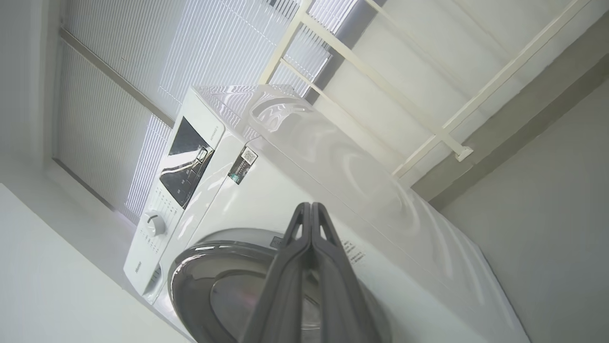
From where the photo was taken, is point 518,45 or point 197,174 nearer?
point 197,174

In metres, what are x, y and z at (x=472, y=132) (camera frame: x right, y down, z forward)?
(0.719, -0.164, 0.988)

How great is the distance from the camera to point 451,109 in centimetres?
99.4

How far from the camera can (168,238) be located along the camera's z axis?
47.7 cm

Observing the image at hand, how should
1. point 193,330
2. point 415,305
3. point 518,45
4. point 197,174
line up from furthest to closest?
1. point 518,45
2. point 193,330
3. point 197,174
4. point 415,305

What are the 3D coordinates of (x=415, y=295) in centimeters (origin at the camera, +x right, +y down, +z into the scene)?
(16.3, 18.0, 33.7)

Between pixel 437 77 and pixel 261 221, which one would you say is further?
pixel 437 77

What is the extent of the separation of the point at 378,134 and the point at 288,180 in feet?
2.893

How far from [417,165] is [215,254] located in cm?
98.7

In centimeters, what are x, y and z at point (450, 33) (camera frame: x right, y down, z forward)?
(57.5, -53.7, 89.8)

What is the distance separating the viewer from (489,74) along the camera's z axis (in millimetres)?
906

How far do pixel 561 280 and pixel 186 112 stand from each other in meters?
0.867

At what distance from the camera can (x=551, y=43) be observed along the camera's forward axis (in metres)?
0.804

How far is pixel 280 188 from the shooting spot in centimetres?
34.5

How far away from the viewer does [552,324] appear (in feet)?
1.504

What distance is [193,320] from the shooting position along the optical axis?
0.501 m

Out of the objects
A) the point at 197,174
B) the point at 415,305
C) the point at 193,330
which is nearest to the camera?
the point at 415,305

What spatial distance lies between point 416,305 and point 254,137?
1.149 feet

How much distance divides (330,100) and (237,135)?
81.2 centimetres

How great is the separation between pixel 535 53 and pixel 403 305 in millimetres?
1076

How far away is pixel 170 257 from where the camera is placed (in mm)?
496

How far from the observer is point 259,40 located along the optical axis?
108.4cm
